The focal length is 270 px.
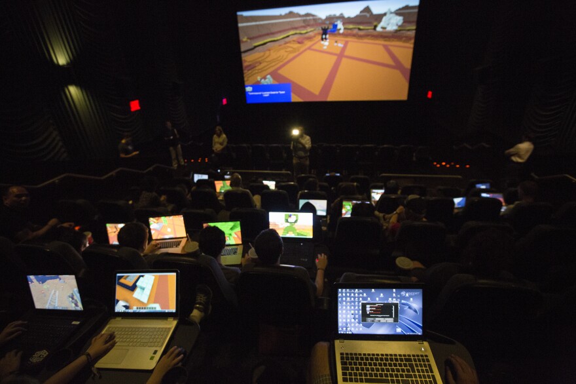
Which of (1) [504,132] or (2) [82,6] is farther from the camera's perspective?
(1) [504,132]

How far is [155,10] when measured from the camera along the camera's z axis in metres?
8.86

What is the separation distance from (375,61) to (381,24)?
1019mm

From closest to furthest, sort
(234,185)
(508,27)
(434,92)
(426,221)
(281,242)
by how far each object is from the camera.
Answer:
(281,242) < (426,221) < (234,185) < (508,27) < (434,92)

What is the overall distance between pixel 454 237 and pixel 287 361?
265cm

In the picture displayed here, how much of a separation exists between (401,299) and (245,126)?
10.3 metres

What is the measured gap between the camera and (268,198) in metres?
4.21

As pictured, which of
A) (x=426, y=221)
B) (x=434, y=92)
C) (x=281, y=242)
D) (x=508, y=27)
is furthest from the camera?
(x=434, y=92)

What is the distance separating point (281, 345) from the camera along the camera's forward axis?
2068 mm

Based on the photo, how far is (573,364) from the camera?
2113 millimetres

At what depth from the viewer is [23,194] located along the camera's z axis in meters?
3.20

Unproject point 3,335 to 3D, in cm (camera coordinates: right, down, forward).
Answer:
(-187, 94, 175)

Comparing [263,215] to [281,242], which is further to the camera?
[263,215]

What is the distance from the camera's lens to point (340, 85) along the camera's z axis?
9109mm

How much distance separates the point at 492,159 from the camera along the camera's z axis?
7809 millimetres

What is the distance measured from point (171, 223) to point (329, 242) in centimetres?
203

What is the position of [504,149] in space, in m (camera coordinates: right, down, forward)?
(6.23, -1.21, 7.62)

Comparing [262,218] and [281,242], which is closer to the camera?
[281,242]

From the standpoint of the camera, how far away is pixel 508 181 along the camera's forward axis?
18.4 feet

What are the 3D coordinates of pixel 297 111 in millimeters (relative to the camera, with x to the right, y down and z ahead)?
(368, -3113, 10305)

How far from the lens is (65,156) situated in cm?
639

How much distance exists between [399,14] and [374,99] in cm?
248

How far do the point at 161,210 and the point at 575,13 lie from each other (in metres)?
9.76
